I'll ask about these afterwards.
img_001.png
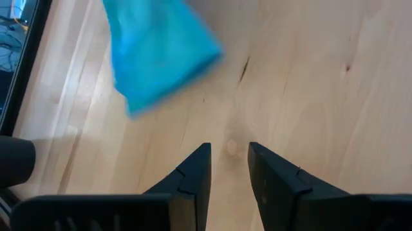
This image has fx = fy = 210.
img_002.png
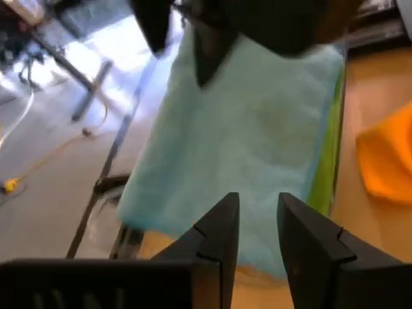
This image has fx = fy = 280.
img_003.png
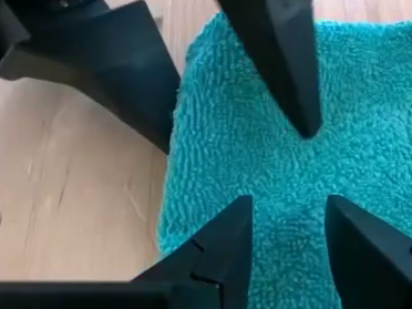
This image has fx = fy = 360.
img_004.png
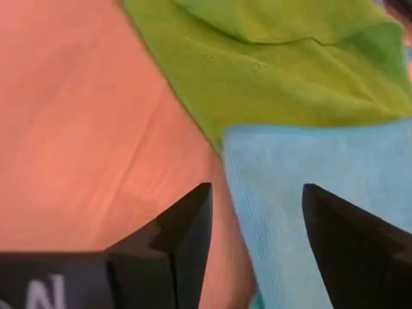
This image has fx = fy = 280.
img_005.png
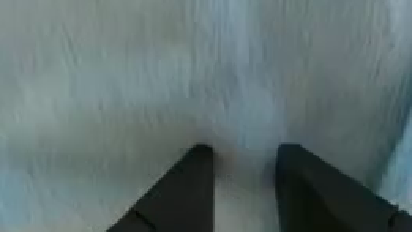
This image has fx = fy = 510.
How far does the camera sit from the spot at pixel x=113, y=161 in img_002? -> About 191.5cm from the camera.
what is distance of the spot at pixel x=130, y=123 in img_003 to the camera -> Close to 14.1cm.
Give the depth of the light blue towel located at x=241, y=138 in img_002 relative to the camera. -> Maybe 23.0cm.
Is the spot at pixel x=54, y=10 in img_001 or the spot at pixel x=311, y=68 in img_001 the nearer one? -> The spot at pixel x=311, y=68 in img_001, I think.
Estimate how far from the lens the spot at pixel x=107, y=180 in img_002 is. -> 36.2cm.
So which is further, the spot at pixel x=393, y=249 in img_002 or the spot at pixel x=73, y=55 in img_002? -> The spot at pixel x=73, y=55 in img_002 is more distant.
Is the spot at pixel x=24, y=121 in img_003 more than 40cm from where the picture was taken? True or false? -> False
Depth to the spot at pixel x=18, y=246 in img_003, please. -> It's 14.6cm away.
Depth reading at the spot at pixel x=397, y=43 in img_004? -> 26.3cm from the camera.
